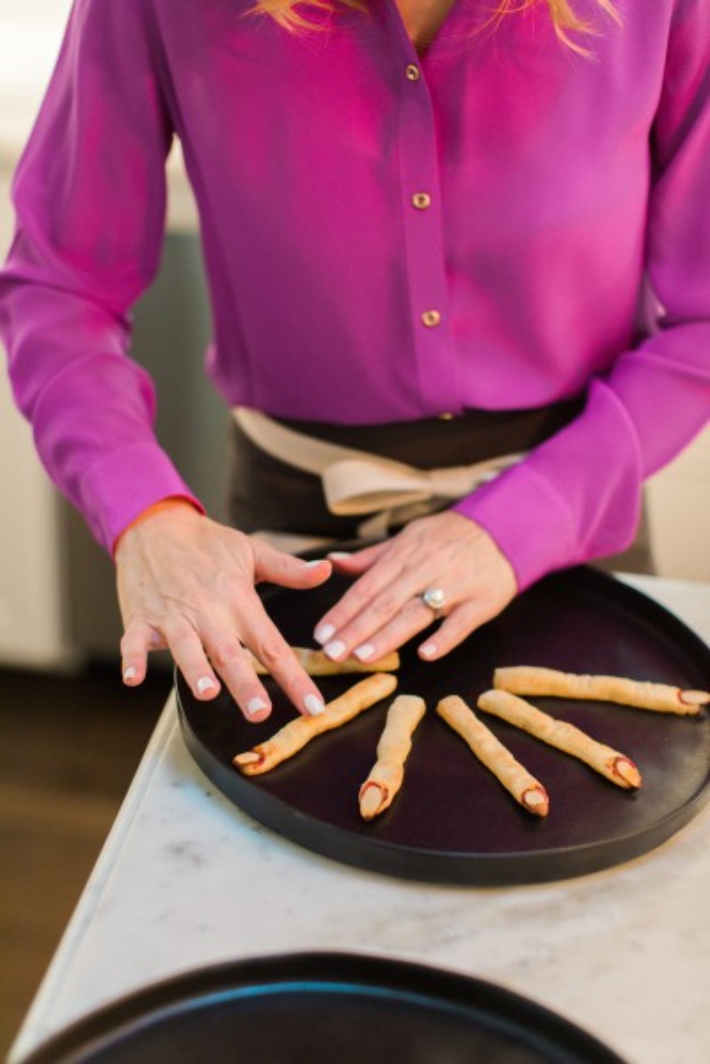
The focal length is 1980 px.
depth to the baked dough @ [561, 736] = 116 cm.
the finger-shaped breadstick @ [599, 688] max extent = 13 cm.
